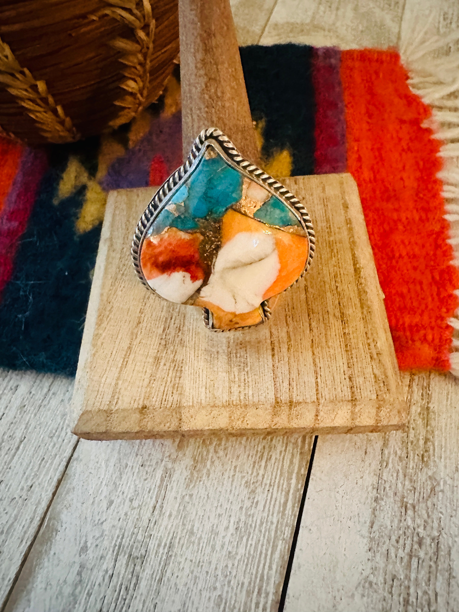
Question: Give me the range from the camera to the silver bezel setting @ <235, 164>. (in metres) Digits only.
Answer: 0.132

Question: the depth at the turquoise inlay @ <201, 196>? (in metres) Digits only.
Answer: 0.134

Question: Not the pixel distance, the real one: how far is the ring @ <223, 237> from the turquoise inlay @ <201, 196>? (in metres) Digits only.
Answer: 0.010

